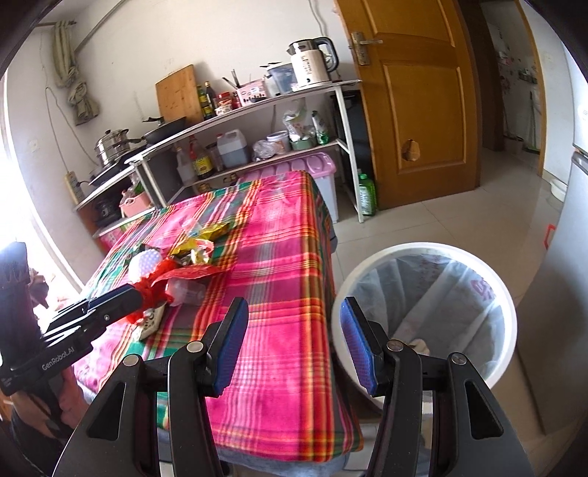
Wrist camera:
the red bag seen at (x=154, y=290) depth (inches) = 10.6
closer to camera (the white bin seen at (x=426, y=315) vs the spot at (x=200, y=88)) = white bin seen at (x=426, y=315)
the spot at (x=251, y=274) camera range (inches) = 11.4
range to the spot at (x=189, y=93) (inches) = 40.4
farther item, the spot at (x=434, y=143) vs the spot at (x=340, y=200) = spot at (x=340, y=200)
distance from camera to the spot at (x=344, y=259) (inches) = 39.7
viewer distance to the spot at (x=164, y=414) (inches) = 5.6
